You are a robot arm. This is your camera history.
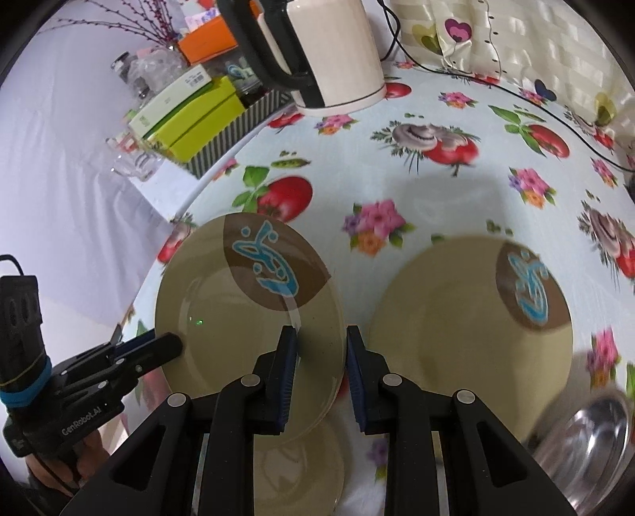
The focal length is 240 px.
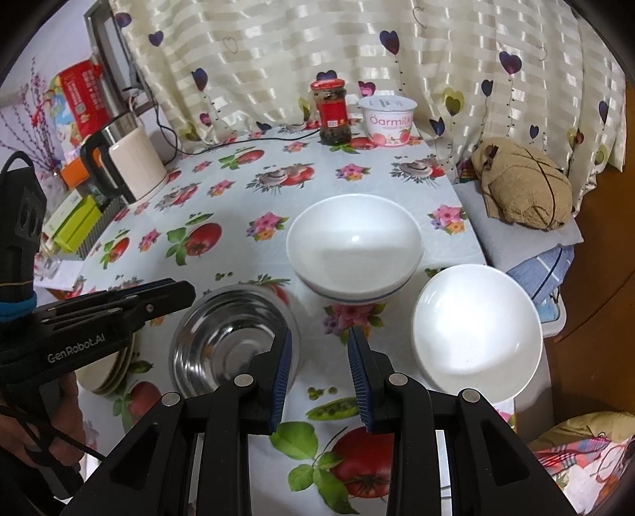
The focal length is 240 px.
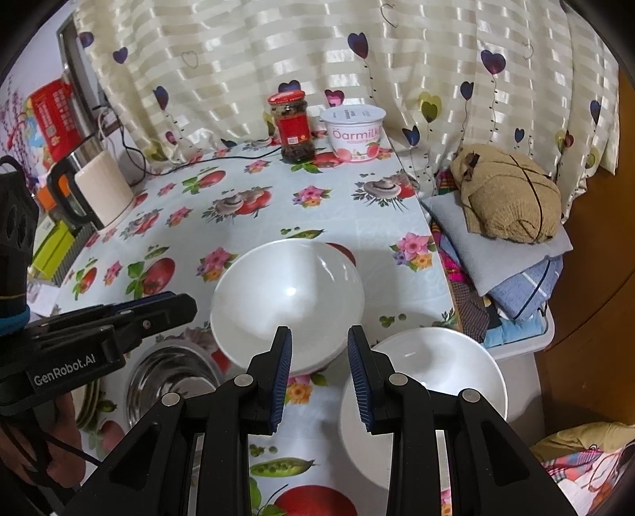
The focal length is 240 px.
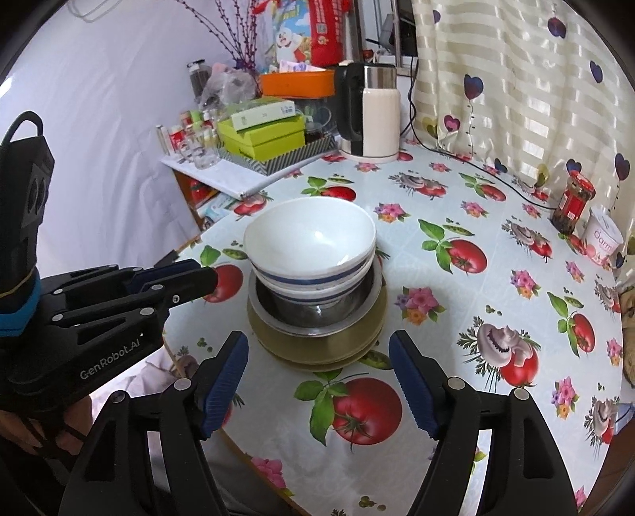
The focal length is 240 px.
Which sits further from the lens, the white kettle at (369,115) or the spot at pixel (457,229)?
the white kettle at (369,115)
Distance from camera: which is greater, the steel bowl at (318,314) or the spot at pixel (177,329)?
the spot at pixel (177,329)
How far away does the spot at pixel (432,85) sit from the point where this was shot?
16.1 in
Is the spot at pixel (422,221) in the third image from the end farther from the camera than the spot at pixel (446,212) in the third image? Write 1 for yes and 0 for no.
0
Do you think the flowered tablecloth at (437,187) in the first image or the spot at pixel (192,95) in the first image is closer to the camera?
the flowered tablecloth at (437,187) in the first image
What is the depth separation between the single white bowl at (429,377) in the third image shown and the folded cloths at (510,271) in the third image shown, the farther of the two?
9.8 in
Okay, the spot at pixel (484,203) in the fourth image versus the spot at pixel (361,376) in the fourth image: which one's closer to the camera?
the spot at pixel (361,376) in the fourth image
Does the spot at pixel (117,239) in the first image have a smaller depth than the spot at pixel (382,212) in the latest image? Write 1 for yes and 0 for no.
0
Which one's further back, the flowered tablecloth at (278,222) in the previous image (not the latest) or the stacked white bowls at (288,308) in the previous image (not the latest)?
the flowered tablecloth
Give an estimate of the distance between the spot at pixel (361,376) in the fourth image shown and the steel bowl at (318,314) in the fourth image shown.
3.1 in
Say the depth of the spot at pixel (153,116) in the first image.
10.2 in
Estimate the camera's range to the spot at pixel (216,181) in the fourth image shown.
21.4 in
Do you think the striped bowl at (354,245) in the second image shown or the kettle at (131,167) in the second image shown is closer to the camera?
the striped bowl
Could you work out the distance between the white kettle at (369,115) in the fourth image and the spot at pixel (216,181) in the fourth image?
15.4 in
